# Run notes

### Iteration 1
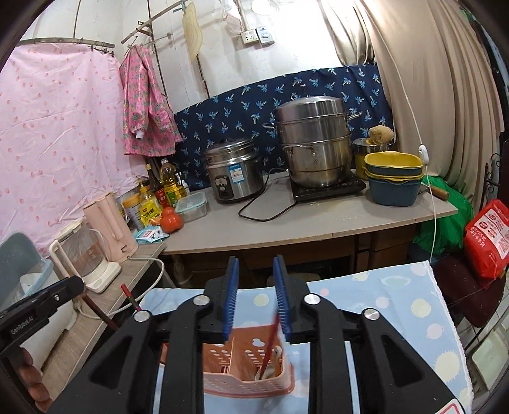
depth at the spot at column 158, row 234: 71.3 cm.

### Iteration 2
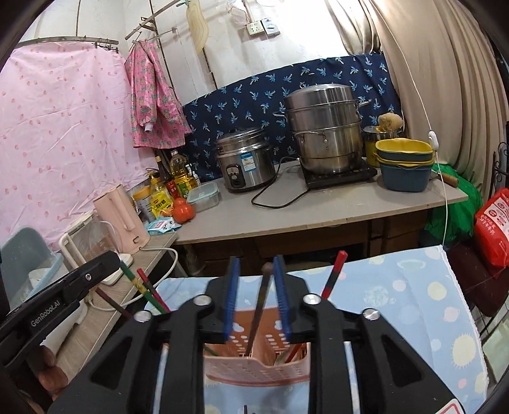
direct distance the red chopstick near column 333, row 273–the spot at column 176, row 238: 62.0 cm.
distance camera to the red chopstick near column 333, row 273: 17.3 cm.
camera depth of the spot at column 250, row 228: 60.4 cm.
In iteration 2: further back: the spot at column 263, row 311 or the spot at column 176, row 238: The spot at column 176, row 238.

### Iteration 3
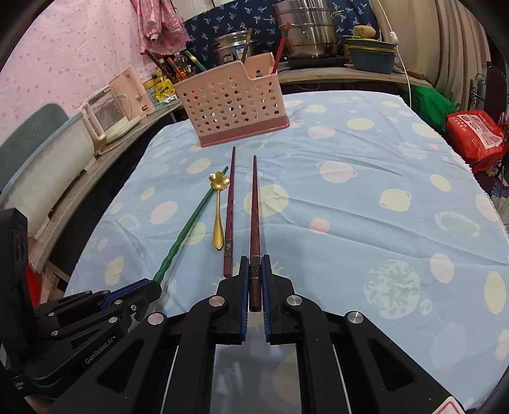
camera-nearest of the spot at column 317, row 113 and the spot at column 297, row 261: The spot at column 297, row 261.

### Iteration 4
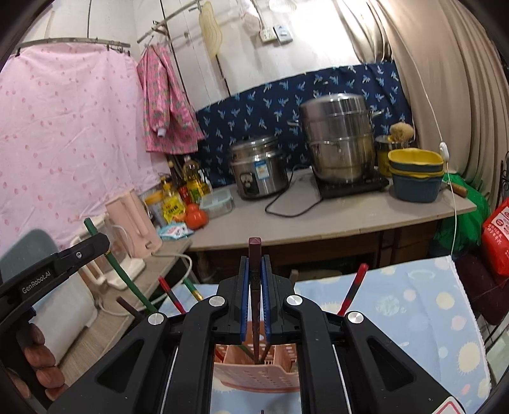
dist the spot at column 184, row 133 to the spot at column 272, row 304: 112.4 cm.
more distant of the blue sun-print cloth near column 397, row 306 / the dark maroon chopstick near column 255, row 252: The blue sun-print cloth.
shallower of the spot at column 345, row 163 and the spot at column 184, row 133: The spot at column 345, row 163.
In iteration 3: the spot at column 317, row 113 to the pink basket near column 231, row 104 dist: 17.5 cm.
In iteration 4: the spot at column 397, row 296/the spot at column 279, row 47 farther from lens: The spot at column 279, row 47.
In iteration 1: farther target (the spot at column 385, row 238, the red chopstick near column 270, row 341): The spot at column 385, row 238.
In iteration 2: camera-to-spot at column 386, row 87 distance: 65.0 cm.
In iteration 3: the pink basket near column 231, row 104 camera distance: 30.9 cm.
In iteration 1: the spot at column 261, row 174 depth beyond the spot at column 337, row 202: 22.4 cm.
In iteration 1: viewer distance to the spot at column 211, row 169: 82.8 cm.
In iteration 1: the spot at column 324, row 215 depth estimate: 61.4 cm.
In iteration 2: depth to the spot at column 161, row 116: 91.8 cm.
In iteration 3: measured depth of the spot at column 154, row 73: 89.1 cm.
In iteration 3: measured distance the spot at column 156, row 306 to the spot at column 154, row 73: 134.2 cm.
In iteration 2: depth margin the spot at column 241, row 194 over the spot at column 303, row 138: 21.3 cm.
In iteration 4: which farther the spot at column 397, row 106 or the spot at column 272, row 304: The spot at column 397, row 106.
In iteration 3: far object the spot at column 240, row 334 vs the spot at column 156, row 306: The spot at column 156, row 306.
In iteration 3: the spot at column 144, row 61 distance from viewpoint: 80.7 cm.
